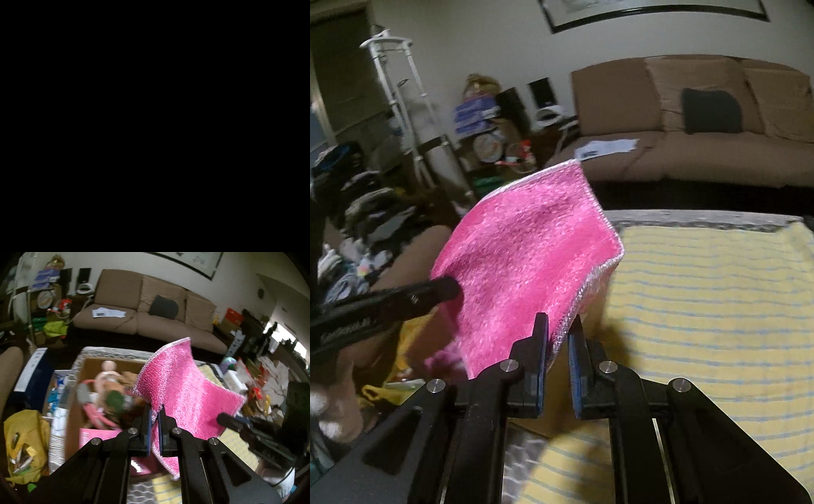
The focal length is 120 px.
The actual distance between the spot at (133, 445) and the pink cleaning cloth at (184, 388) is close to 117mm.
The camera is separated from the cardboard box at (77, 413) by 210mm.
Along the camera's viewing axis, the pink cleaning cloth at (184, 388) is 168mm out.
